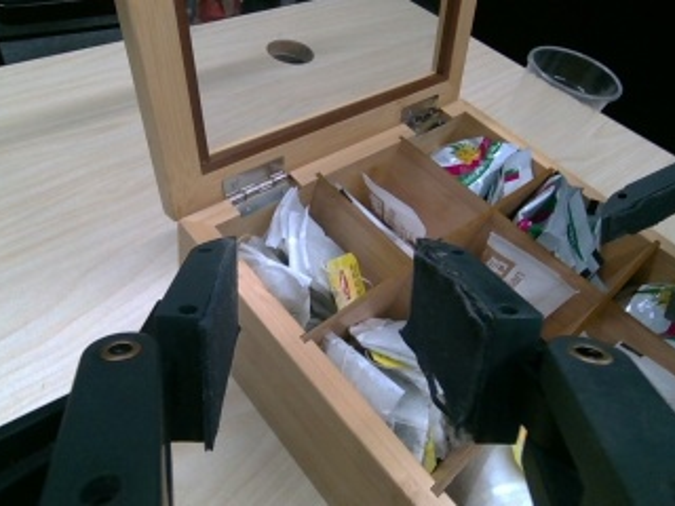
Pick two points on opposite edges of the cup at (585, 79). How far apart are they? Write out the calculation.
Actual span: about 7.1 cm
Edge pixels: (532, 50), (619, 98)
Span in the image = sqrt((619 - 532)^2 + (98 - 50)^2) = 99 px
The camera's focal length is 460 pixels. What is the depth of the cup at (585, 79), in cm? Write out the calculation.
Distance from the camera = focal length * actual span / span in the image = 460 * 7.1 / 99 = 33.0 cm
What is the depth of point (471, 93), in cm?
47.5
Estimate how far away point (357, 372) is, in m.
0.182
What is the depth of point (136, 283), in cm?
27.1
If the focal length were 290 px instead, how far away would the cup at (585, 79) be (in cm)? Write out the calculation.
Distance from the camera = focal length * actual span / span in the image = 290 * 7.1 / 99 = 20.8 cm
